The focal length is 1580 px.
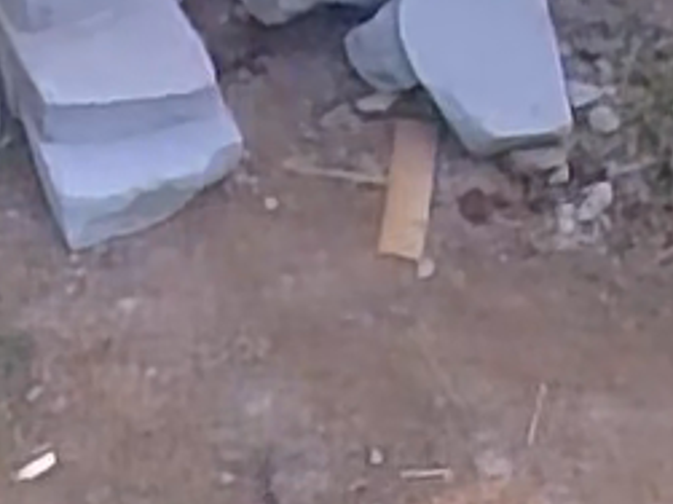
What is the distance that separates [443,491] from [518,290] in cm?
28.0

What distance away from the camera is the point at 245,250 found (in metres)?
1.840

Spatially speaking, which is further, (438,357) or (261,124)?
(261,124)

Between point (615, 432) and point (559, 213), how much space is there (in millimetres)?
308

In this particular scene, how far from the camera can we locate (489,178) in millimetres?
1899

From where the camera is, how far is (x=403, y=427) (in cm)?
166.6

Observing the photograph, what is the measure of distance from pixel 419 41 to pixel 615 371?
1.495ft

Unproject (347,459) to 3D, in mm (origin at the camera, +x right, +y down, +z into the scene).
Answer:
(10, 213, 1651)

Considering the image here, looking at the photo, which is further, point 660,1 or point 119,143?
point 660,1

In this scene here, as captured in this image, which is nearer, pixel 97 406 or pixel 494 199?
pixel 97 406

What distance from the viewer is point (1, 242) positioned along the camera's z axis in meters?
1.813

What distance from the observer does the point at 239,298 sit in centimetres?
179.6

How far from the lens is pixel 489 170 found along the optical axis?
1.901 meters

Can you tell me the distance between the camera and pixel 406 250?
1825mm

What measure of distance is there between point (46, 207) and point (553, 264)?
583mm

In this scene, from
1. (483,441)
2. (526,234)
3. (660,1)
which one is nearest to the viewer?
(483,441)

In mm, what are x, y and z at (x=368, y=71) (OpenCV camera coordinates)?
(40, -225, 1963)

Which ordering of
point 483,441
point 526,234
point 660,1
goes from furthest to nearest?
point 660,1 → point 526,234 → point 483,441

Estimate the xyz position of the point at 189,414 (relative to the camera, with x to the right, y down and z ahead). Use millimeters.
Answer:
(-157, 172, 1685)

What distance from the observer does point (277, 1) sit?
1933mm

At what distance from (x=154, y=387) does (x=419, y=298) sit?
316mm

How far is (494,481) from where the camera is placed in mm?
1630

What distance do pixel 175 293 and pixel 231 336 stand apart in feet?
0.286
